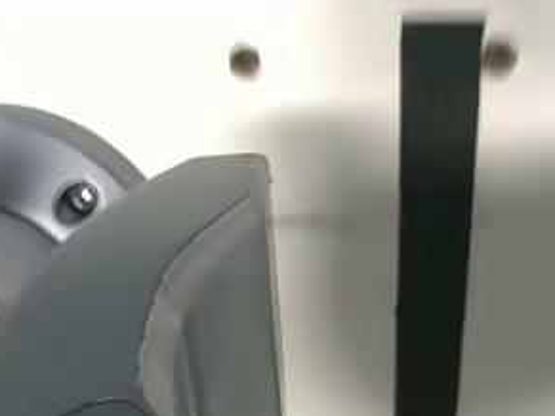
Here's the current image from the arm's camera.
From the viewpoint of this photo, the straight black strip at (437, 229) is 210mm away.
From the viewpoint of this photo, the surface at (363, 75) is 194mm away.
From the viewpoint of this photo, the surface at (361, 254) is 218mm away.
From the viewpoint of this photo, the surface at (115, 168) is 212mm away.
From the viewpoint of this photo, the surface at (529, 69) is 186mm away.
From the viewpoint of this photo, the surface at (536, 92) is 189mm away.
